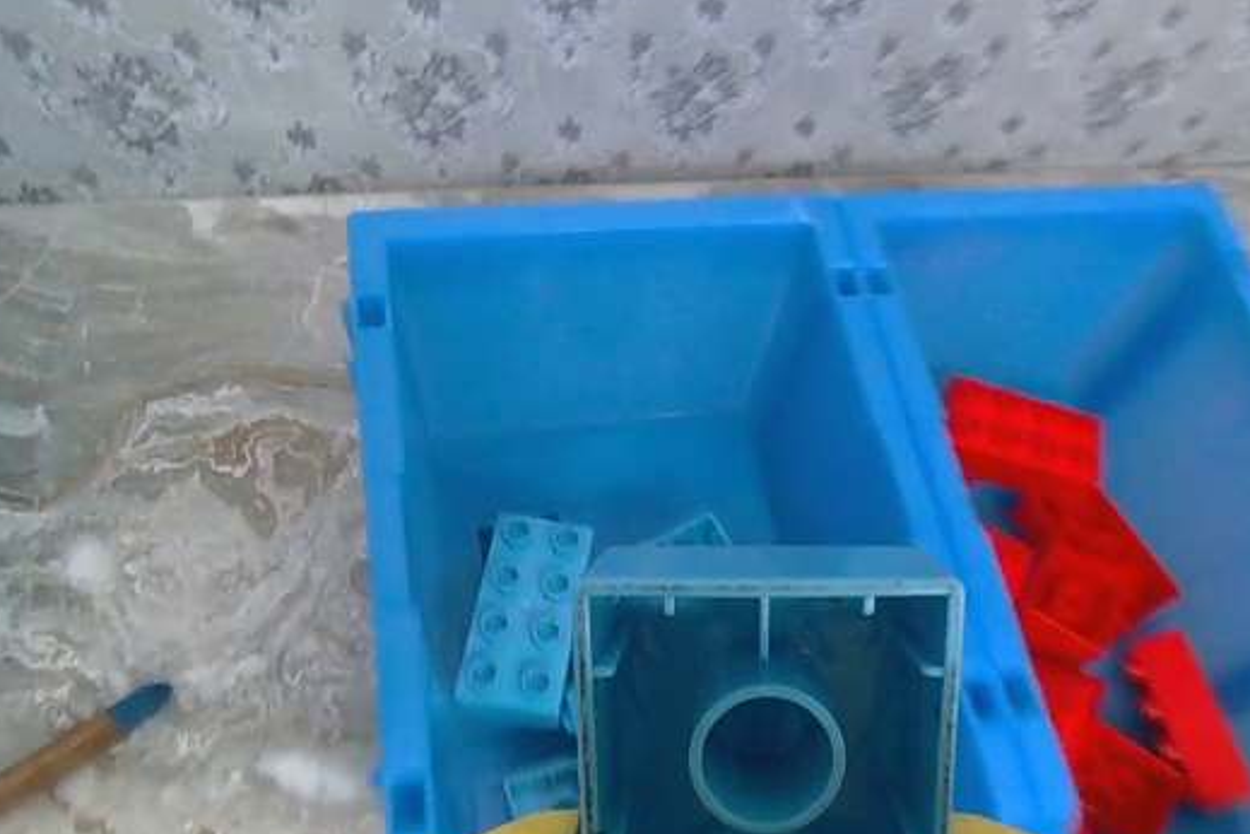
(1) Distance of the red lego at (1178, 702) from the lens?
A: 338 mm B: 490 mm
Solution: A
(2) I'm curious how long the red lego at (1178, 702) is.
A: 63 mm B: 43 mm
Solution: A
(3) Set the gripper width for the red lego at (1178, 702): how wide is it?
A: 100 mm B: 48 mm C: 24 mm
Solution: C
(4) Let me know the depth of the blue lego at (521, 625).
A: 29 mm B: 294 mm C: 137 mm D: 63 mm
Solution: B
